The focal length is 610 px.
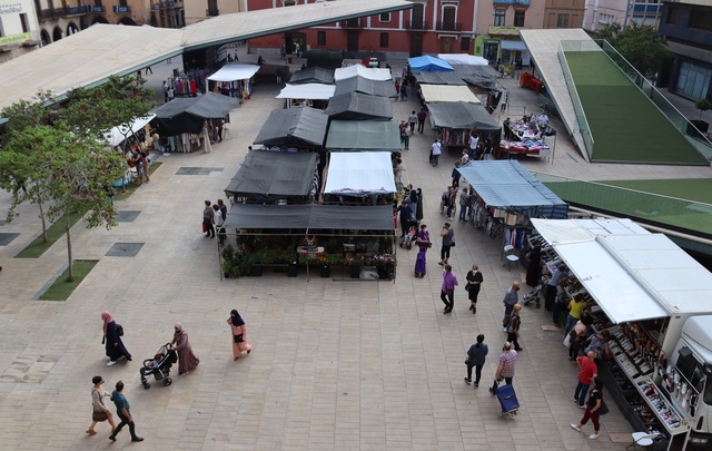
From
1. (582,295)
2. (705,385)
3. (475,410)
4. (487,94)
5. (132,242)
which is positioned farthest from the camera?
(487,94)

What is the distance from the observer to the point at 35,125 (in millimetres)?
21000

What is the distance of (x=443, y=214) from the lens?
21031 mm

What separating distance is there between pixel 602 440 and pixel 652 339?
6.89 ft

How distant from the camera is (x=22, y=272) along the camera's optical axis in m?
16.7

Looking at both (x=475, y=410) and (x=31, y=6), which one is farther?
(x=31, y=6)

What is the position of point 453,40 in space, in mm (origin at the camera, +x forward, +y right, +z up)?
(53812, 8530, 16182)

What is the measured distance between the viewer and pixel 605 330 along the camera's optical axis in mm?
12586

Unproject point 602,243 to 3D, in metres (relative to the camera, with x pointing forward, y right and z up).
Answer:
(13.88, 5.57, -0.40)

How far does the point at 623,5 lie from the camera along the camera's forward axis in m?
49.3

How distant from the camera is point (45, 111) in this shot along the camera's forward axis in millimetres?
21781

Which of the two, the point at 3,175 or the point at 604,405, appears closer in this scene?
the point at 604,405

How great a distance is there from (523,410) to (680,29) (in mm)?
36601

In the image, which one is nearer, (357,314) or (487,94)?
(357,314)

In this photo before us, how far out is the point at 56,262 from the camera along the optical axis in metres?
17.2

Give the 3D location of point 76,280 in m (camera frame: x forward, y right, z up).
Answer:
(16.23, -7.40, -1.44)

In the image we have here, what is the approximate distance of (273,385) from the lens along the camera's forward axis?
40.3 feet

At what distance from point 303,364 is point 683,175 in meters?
20.7

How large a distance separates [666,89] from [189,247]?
38.9m

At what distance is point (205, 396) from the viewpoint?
1196 cm

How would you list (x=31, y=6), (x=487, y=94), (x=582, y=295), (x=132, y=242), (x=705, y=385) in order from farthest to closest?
(x=31, y=6), (x=487, y=94), (x=132, y=242), (x=582, y=295), (x=705, y=385)

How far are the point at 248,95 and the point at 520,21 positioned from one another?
26784mm

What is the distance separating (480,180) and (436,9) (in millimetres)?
37608
